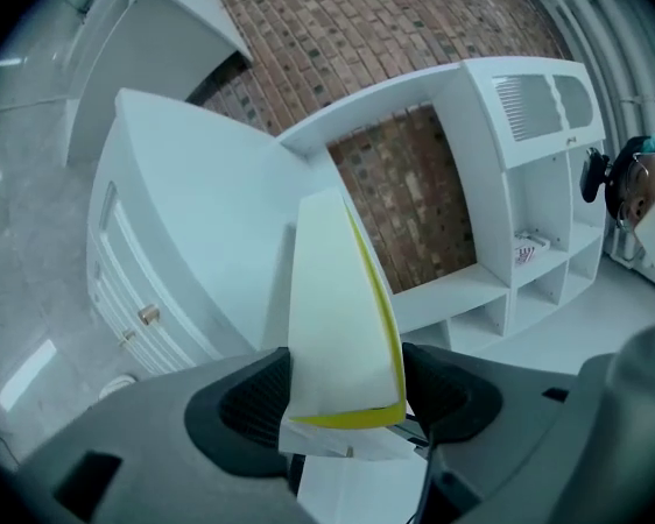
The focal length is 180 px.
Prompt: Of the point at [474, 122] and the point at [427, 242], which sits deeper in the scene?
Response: Comparing how far the point at [474, 122] and the point at [427, 242] are from the camera, the farther is the point at [427, 242].

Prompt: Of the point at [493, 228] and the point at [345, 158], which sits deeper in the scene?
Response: Comparing how far the point at [493, 228] and the point at [345, 158] are from the camera, the farther is the point at [345, 158].

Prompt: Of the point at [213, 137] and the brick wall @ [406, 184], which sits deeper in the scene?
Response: Comparing how far the point at [213, 137] and the brick wall @ [406, 184] are from the camera, the farther is the brick wall @ [406, 184].

